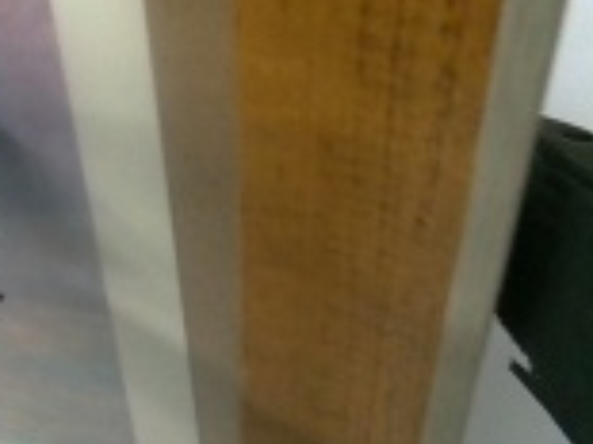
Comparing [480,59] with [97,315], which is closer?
[480,59]

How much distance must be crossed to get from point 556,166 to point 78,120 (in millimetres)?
47

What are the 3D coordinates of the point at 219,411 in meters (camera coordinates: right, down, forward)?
(-0.009, 0.022, 0.100)

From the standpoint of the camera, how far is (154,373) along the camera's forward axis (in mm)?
99

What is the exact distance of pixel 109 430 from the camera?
0.11m

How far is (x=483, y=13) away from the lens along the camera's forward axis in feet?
0.20

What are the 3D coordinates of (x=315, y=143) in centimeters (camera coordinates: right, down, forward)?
(0.1, -0.6, 6.4)

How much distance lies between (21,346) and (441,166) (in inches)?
2.68

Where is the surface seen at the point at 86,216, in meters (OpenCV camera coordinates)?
(-0.022, -0.001, 0.087)

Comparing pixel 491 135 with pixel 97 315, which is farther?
pixel 97 315

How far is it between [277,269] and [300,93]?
0.063 feet

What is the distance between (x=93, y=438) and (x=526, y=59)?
0.09m

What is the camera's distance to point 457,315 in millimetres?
74

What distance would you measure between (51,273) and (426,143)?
0.167ft

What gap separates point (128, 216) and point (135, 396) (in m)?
0.03

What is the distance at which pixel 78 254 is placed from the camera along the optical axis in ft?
0.30

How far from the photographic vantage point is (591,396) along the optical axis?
0.267 feet

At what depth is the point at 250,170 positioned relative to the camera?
0.07 meters

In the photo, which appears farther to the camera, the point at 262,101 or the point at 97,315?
the point at 97,315

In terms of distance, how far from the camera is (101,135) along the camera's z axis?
7.9cm

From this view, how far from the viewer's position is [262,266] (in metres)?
0.08
